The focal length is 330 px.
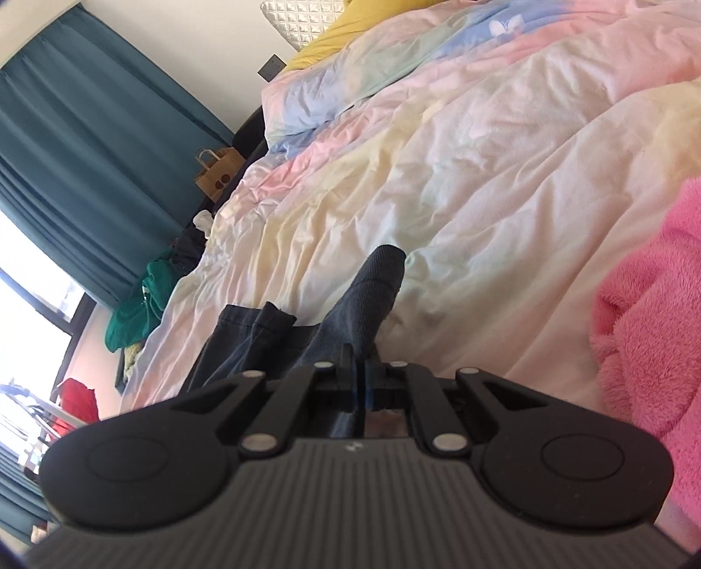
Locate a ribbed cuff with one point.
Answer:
(384,267)

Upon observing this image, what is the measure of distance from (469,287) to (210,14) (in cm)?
170.3

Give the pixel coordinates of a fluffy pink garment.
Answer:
(649, 315)

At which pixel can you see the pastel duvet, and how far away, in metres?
[482,175], 0.256 metres

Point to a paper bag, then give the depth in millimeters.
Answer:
(217, 175), 1584 millimeters

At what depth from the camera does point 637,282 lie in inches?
4.42

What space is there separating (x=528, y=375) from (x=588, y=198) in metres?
0.120

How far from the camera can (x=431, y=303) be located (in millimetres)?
222

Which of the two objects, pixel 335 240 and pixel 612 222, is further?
pixel 335 240

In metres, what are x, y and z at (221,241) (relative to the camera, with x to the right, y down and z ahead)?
(-0.316, -0.070, 0.713)

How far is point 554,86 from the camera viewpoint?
21.6 centimetres

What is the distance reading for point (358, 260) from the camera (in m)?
0.331

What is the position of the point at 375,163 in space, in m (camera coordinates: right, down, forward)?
(0.023, -0.139, 0.406)

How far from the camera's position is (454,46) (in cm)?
43.6

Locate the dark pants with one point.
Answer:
(351, 315)

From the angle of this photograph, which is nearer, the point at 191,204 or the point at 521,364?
the point at 521,364

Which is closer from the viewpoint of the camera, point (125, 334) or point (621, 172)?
point (621, 172)

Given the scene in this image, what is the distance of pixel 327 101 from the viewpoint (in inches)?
27.81

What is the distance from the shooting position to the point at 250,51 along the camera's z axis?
4.156 ft

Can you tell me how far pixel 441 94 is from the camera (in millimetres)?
380

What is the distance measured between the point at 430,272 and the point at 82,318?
6.575 feet

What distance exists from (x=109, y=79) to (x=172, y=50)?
45.9 centimetres
